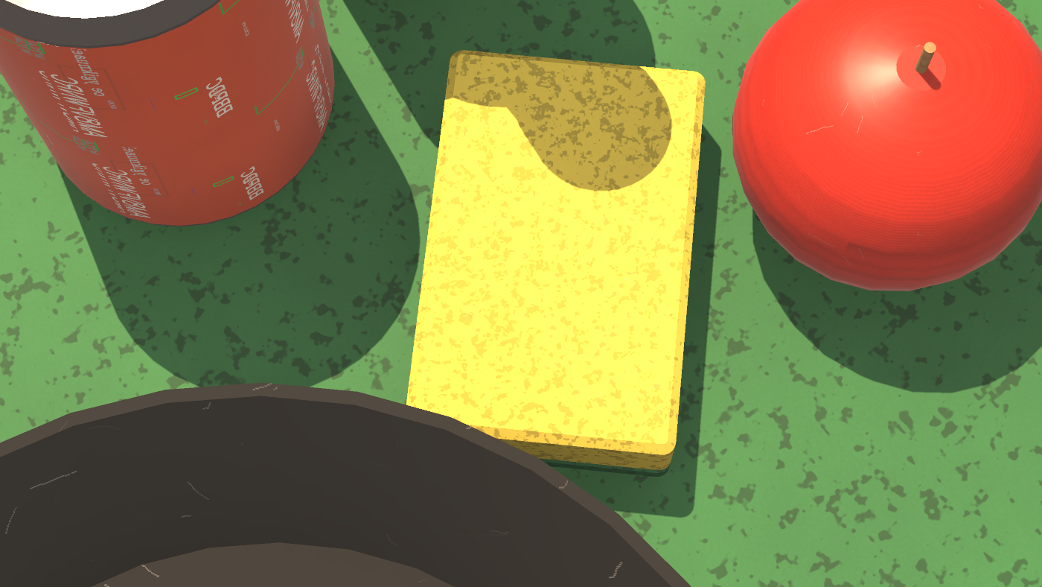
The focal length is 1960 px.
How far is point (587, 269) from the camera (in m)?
0.451
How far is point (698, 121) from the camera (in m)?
0.464
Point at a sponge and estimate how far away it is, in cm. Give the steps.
Position in the image: (561, 258)
Edges: (425, 251), (689, 275)
Size in the image = √((689 − 425)² + (275 − 251)²) = 265 px
Actual size ≈ 6.1 cm
Distance = focal length × actual size ÷ size in the image = 1960 × 6.1 ÷ 265 = 45.1 cm
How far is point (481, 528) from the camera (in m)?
0.434
